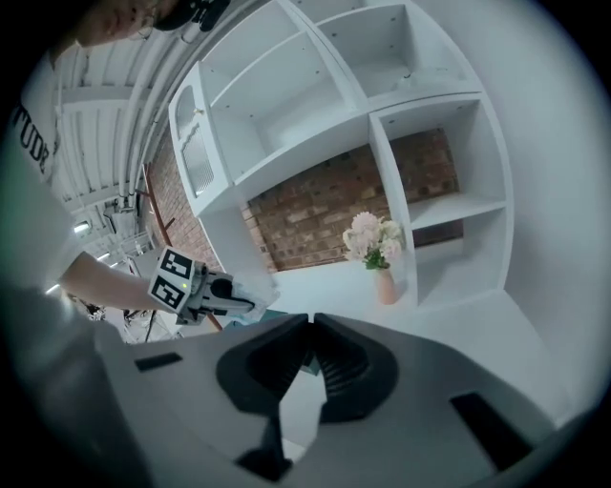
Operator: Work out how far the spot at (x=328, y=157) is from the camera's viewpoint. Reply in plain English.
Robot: I'd say 48.0 centimeters.
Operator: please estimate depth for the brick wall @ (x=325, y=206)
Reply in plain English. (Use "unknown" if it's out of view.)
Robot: Maybe 64.2 centimeters.
